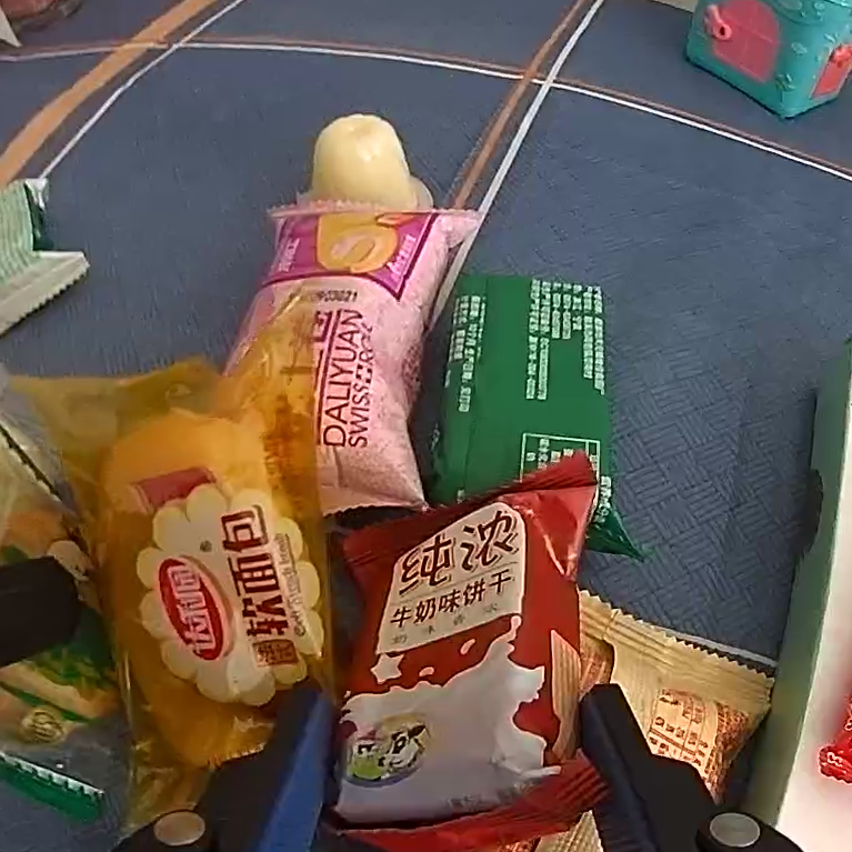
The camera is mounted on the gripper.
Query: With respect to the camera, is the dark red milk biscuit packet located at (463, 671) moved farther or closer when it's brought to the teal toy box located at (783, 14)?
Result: farther
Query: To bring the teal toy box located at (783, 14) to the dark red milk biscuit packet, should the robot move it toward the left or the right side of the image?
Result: left
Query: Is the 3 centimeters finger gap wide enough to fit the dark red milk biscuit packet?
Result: nope
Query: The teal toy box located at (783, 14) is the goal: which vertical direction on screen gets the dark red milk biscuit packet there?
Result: up
